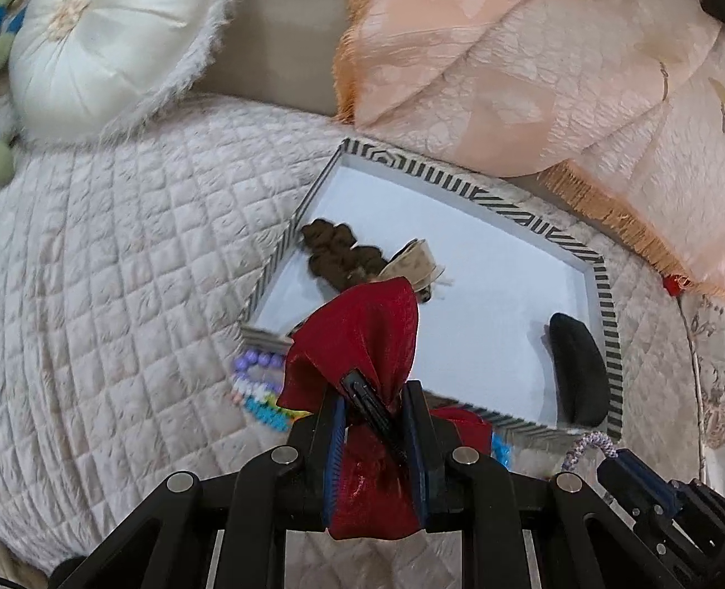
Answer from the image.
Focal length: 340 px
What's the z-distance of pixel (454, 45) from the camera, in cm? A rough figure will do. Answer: ~29 centimetres
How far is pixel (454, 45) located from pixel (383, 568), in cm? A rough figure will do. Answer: ~47 centimetres
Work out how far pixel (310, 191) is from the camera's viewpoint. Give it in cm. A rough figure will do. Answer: ~28 centimetres
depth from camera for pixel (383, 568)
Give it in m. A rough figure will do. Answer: ~0.17 metres
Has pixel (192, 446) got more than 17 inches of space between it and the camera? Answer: no
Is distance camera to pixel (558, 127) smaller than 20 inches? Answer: yes
